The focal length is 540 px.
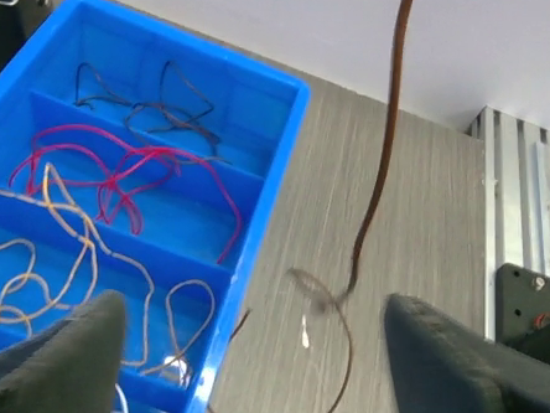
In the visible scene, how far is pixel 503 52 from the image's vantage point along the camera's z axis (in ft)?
1.86

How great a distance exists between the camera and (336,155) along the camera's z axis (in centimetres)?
51.8

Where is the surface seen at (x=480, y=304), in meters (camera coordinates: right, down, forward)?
(0.180, 0.086, 0.465)

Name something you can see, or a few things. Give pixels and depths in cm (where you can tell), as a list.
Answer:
- bin [244,239]
- table [335,367]: 39.6 cm

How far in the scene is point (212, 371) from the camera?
0.937ft

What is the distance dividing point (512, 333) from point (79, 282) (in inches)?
13.75

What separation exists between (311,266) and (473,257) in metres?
0.16

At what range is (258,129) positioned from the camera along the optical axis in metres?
0.47

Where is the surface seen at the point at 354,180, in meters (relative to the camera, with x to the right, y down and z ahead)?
(0.075, -0.024, 0.506)

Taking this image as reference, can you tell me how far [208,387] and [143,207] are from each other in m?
0.19

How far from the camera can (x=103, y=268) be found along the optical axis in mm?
378

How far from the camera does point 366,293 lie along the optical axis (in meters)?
0.44

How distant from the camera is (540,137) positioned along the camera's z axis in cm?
62.0

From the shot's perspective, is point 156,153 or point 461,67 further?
point 461,67

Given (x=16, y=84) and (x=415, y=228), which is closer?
(x=16, y=84)

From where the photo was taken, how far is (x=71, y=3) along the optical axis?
0.41 meters

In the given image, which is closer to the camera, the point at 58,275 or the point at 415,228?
the point at 58,275

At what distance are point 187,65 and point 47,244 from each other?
178mm
